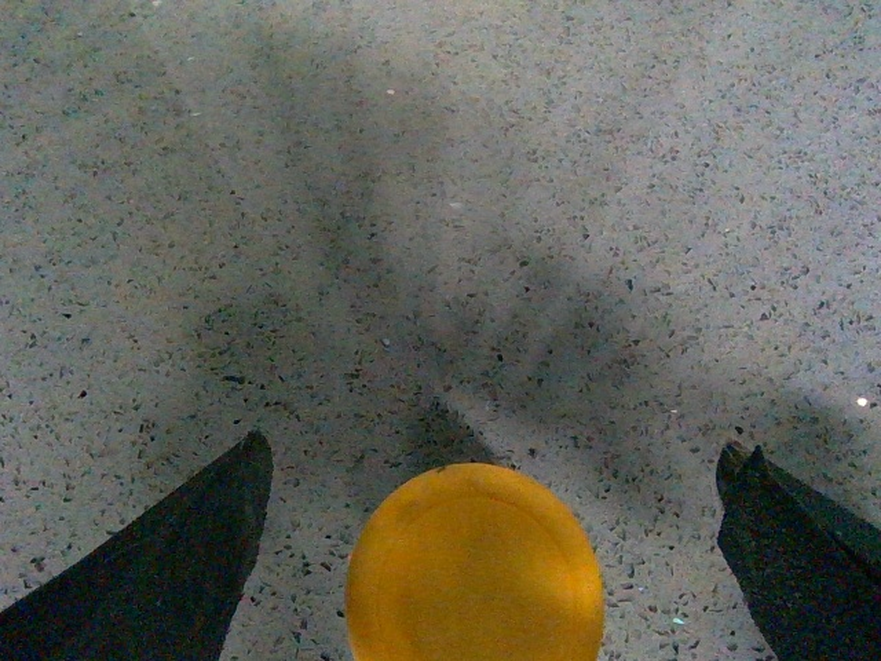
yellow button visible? yes
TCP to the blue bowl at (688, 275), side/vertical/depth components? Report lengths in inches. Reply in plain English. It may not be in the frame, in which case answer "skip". skip
